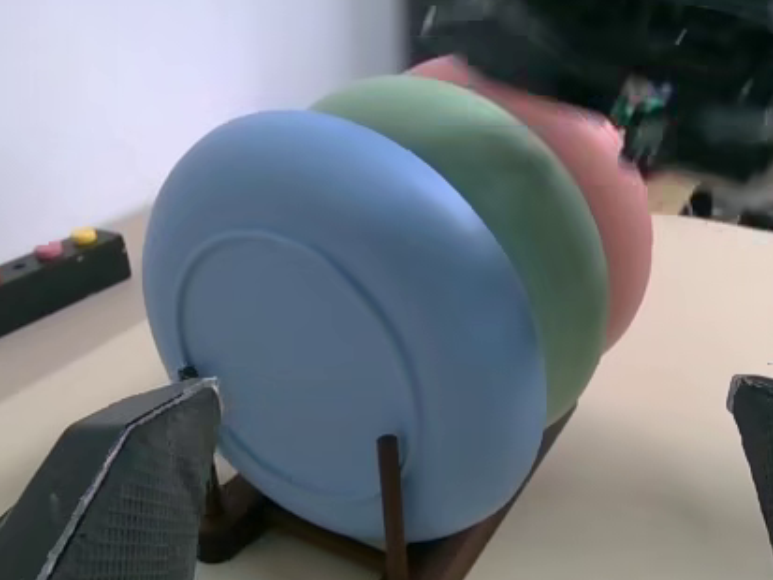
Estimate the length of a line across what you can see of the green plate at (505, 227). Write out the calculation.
True size ≈ 14.3 cm
Edges: (394, 78), (600, 354)
Size in the image = √((600 − 394)² + (354 − 78)²) = 344 px
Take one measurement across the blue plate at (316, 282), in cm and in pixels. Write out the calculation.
True size ≈ 17.6 cm
Edges: (216, 129), (474, 522)
Size in the image = √((474 − 216)² + (522 − 129)²) = 470 px
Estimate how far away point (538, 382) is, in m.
0.259
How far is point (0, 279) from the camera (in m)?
0.575
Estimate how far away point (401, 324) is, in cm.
24.2
